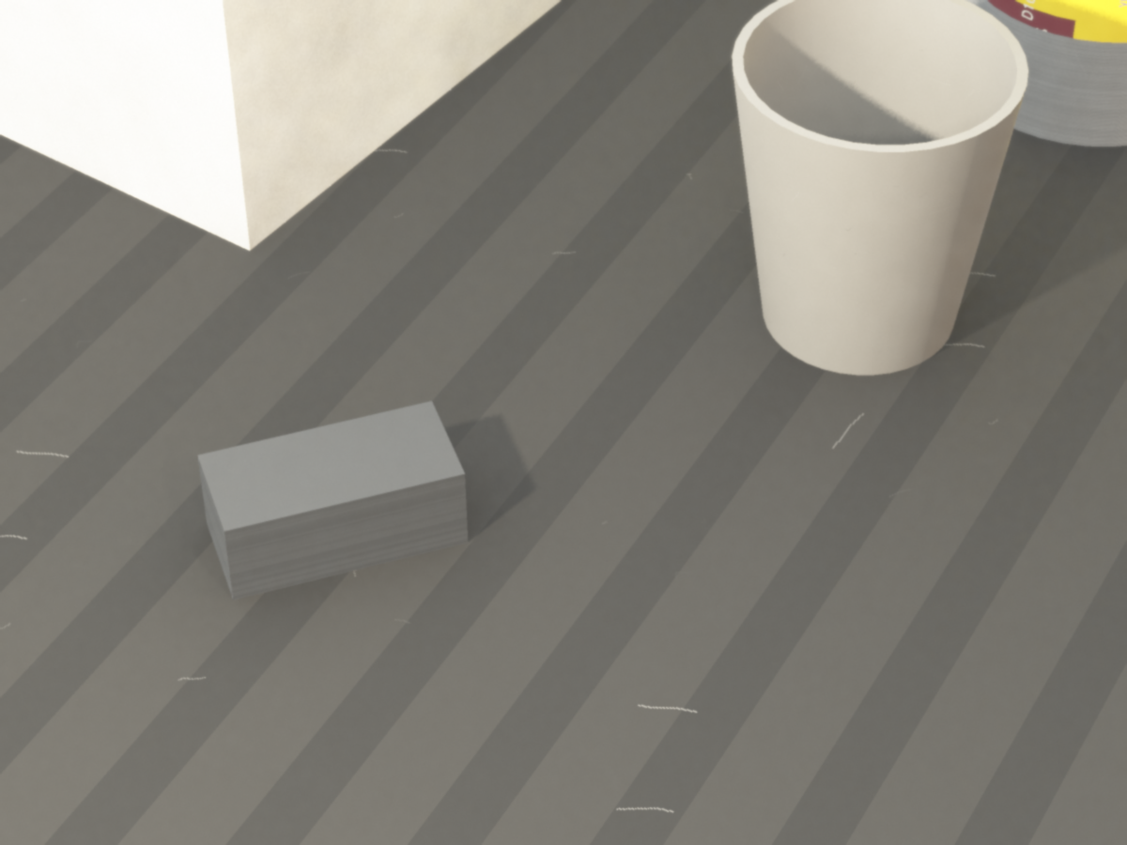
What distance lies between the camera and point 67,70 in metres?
0.833

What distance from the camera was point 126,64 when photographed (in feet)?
2.665

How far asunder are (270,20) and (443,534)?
168 mm

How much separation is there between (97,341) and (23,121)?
0.102m

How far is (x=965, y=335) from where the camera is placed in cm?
79.8

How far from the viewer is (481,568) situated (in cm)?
72.9

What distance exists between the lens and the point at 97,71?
823 mm

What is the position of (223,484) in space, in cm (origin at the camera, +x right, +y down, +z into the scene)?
(-9.0, 1.7, 71.6)

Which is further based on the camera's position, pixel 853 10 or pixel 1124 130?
pixel 1124 130

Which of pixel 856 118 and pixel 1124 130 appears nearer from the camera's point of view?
pixel 856 118

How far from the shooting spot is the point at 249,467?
721 mm

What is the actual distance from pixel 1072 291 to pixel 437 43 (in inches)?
8.62

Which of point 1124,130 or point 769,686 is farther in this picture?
point 1124,130

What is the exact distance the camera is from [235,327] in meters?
0.803

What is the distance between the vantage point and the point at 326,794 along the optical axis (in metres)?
0.672

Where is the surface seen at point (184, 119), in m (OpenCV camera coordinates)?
(-0.113, -0.091, 0.811)

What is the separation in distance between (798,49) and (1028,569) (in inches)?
6.51

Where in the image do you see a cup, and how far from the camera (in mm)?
(866,209), 733 mm
